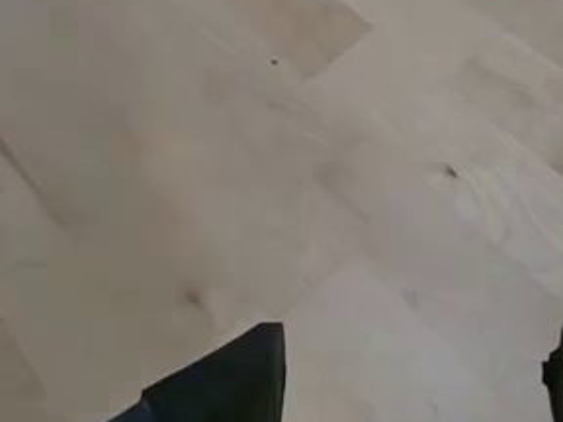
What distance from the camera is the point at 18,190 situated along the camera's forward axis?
1.124 ft

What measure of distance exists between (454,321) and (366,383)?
0.04m

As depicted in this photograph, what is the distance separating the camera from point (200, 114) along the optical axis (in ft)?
1.11

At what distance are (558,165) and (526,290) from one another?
2.55 inches

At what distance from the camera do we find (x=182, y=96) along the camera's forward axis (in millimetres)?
348

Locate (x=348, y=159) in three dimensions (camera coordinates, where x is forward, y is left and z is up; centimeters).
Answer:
(30.8, -3.4, 2.5)

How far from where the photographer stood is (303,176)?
30.8cm

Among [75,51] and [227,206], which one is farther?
[75,51]

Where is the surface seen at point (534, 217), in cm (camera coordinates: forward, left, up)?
(27.2, -11.4, -0.3)

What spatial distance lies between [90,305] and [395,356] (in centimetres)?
14.2

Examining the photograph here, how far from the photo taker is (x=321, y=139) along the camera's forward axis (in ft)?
1.04

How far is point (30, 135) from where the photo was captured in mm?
358

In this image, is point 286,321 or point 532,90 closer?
point 286,321

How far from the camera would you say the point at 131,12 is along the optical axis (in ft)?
1.27

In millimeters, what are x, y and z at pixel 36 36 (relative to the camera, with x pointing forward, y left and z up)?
(394, 141, 101)

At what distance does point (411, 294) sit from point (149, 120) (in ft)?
0.55

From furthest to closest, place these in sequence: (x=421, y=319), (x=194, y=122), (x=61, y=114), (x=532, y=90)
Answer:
(x=61, y=114) → (x=194, y=122) → (x=532, y=90) → (x=421, y=319)

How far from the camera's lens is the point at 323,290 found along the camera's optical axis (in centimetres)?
27.9

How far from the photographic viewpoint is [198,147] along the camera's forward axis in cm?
33.1

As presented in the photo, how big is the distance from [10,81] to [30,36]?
3.3cm

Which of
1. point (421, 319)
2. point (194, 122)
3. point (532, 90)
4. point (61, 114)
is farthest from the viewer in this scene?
point (61, 114)
